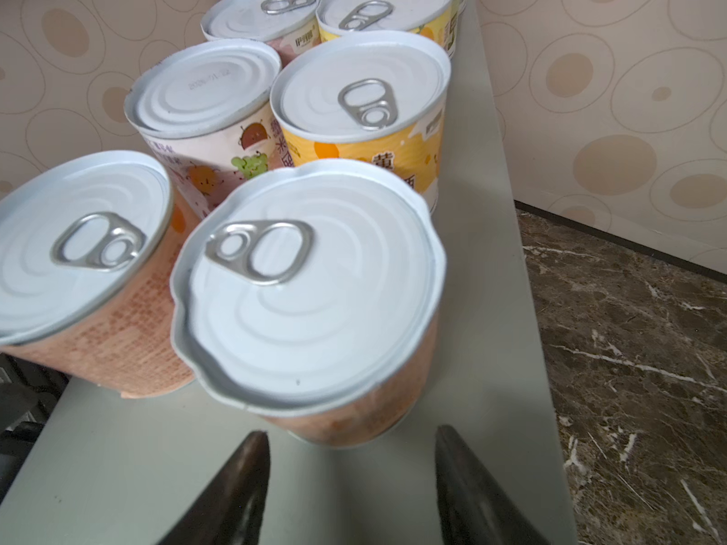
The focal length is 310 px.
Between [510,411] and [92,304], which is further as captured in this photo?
[510,411]

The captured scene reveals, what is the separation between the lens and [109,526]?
0.352ft

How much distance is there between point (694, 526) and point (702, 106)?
1.541ft

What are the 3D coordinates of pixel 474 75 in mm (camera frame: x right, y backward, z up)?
(81, -228, 137)

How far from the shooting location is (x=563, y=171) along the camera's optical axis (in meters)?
0.556

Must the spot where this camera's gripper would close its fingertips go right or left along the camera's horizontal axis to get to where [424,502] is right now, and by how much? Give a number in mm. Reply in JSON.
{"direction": "right", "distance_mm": 25}

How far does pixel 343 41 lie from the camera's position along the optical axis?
0.146 meters

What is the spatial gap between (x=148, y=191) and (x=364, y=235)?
8.3 centimetres

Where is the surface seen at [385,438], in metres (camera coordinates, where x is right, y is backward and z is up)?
(0.008, -0.114, -0.057)

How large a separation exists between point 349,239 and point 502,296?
0.086 metres

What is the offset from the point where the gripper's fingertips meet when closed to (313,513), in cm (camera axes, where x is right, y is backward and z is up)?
(-1.2, -1.0, -2.8)

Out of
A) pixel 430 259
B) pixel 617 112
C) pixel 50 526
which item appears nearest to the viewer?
pixel 430 259

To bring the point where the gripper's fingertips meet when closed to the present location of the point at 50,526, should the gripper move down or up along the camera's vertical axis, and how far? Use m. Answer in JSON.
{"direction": "down", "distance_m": 0.039}

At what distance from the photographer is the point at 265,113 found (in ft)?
0.442

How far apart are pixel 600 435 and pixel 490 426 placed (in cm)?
42.0

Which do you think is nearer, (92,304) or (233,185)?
(92,304)

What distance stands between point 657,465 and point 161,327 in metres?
0.552

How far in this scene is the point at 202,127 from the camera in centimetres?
12.5

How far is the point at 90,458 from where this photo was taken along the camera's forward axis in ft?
0.393

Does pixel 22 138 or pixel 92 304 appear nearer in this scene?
pixel 92 304

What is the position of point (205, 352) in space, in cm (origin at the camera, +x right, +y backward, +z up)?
(-3.9, -7.3, -1.8)

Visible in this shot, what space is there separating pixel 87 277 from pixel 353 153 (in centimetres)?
9.4

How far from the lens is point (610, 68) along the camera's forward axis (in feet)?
1.392

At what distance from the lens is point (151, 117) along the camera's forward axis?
133mm

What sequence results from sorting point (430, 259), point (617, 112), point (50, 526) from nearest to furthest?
point (430, 259) < point (50, 526) < point (617, 112)

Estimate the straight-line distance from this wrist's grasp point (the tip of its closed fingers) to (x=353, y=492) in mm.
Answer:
25

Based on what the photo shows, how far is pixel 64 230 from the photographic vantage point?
0.332 feet
